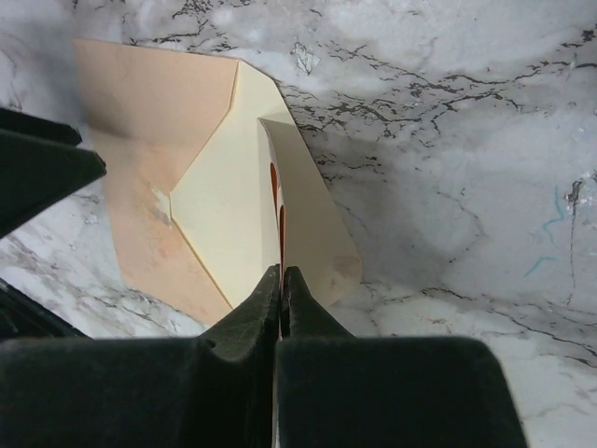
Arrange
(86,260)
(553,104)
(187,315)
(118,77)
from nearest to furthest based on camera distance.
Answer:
(553,104), (118,77), (187,315), (86,260)

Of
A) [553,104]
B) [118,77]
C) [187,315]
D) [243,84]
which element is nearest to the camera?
[553,104]

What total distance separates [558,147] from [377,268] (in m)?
0.078

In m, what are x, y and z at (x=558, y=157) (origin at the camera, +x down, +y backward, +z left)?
(-0.021, -0.108, -0.077)

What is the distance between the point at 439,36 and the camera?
0.362 ft

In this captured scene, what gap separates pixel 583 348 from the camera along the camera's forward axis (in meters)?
0.127

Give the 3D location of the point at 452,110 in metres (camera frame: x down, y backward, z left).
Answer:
(-0.037, -0.117, -0.049)

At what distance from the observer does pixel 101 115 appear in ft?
0.677

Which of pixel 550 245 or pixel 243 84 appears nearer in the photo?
pixel 550 245

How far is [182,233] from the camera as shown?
0.214 m

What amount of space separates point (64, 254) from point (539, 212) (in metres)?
0.339

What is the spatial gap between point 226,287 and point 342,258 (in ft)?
0.276

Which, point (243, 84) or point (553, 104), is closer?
point (553, 104)

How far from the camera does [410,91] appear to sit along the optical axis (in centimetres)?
12.1

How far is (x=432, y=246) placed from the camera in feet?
0.459

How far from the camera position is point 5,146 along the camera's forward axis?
14.4 cm

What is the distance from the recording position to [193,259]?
0.219 metres

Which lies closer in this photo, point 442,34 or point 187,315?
point 442,34

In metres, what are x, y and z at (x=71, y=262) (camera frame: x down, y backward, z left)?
(0.031, -0.309, 0.196)

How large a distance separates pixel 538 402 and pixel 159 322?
0.241m

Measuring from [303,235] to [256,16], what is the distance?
0.291 ft

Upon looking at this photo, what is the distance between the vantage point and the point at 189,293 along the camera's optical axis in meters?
0.236

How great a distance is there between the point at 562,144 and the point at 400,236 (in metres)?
0.061
